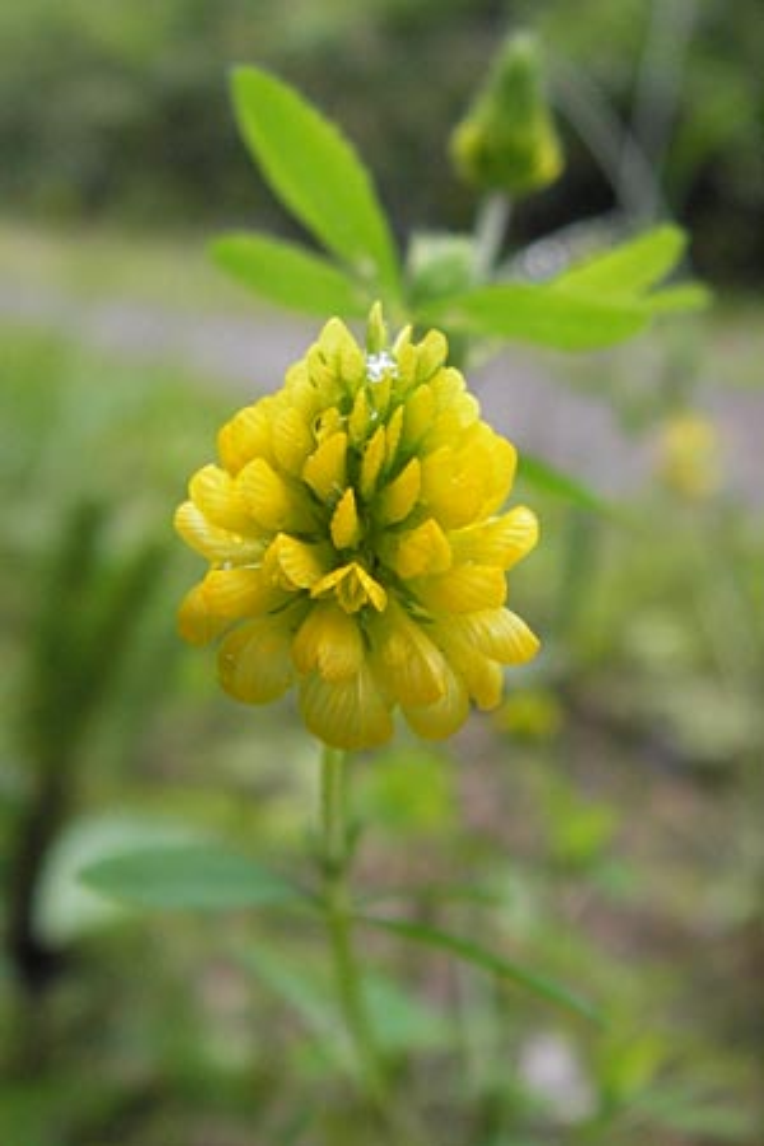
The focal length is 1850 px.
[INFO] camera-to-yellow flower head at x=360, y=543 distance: 59 millimeters
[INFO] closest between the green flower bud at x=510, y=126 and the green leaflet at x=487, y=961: the green leaflet
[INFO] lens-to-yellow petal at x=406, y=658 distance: 57 millimeters
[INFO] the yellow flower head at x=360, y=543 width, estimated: 11 millimeters
